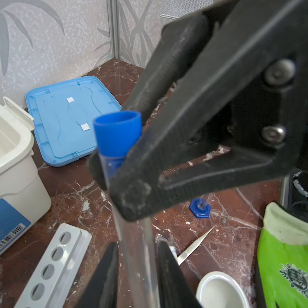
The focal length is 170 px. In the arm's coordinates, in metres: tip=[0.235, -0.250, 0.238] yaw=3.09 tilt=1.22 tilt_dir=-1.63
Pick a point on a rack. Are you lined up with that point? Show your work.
Rack: pixel (53, 266)
Spot straight below the gripper: (137, 253)
Error right in the picture: about -0.116 m
Error up in the picture: about 0.032 m (measured parallel to the ground, though from here the point appears below the landing spot)
Picture right, in the arm's axes = (cos(yaw), sin(yaw)) = (cos(3.09), sin(3.09)) = (-0.999, 0.052)
Picture up, in the arm's axes = (-sin(yaw), cos(yaw)) = (-0.052, -0.999)
Move = error right * picture right + error up * picture up = -0.116 * (-0.999, 0.052) + 0.032 * (-0.052, -0.999) = (0.114, -0.038) m
New position = tip + move = (0.235, -0.250) + (0.114, -0.038) = (0.349, -0.288) m
Distance to move = sqrt(0.114^2 + (-0.038)^2) = 0.120 m
Lined up (within 0.02 m)? 0.120 >= 0.02, so no
